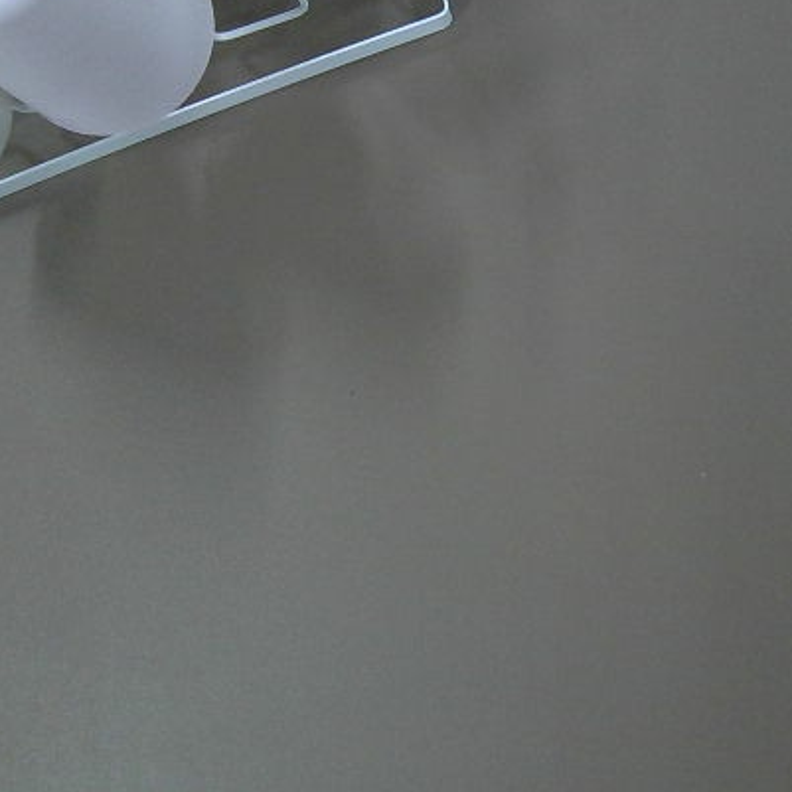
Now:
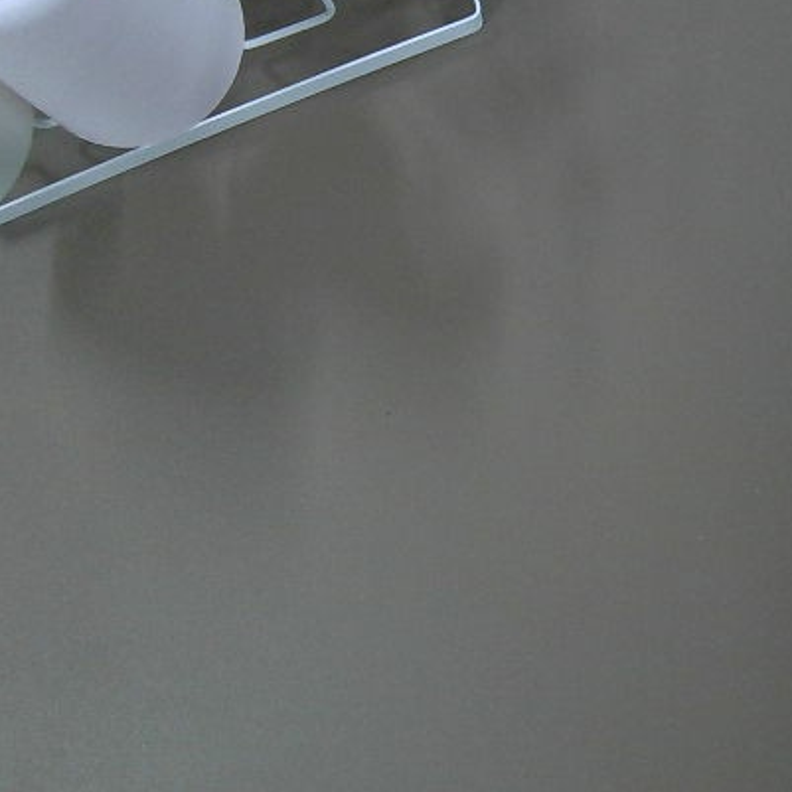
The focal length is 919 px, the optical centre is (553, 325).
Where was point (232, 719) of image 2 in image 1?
[197, 681]
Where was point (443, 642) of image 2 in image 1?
[400, 613]
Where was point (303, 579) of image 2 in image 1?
[267, 550]
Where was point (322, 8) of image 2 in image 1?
[296, 3]
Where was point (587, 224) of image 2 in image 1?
[547, 216]
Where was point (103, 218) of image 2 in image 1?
[83, 200]
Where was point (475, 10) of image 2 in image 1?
[443, 8]
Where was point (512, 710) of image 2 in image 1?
[464, 678]
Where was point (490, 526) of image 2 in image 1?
[447, 503]
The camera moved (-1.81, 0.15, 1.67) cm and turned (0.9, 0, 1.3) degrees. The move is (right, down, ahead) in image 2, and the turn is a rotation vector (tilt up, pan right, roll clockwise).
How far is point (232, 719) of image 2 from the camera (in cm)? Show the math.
Match in image 1: (197, 681)
Lens distortion: small
Without the rotation = (197, 681) rotated by (-0.9, 0, -1.3) degrees = (203, 706)
Shift in x = 203 - 232 = -29 px
Pixels from centre = 203 - 553 = -350 px
Depth = (focal length * move right - pixels from centre * move ahead) / shift = (919 * (-1.81) - (-350) * 1.67) / (-29) = (-1663.39 - (-584.5)) / (-29) = -1078.89 / (-29) = 37.2 cm
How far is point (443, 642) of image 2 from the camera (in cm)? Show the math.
Match in image 1: (400, 613)
Lens distortion: small
Without the rotation = (400, 613) rotated by (-0.9, 0, -1.3) degrees = (406, 632)
Shift in x = 406 - 443 = -37 px
Pixels from centre = 406 - 553 = -147 px
Depth = (focal length * move right - pixels from centre * move ahead) / shift = (919 * (-1.81) - (-147) * 1.67) / (-37) = (-1663.39 - (-245.49)) / (-37) = -1417.9 / (-37) = 38.3 cm
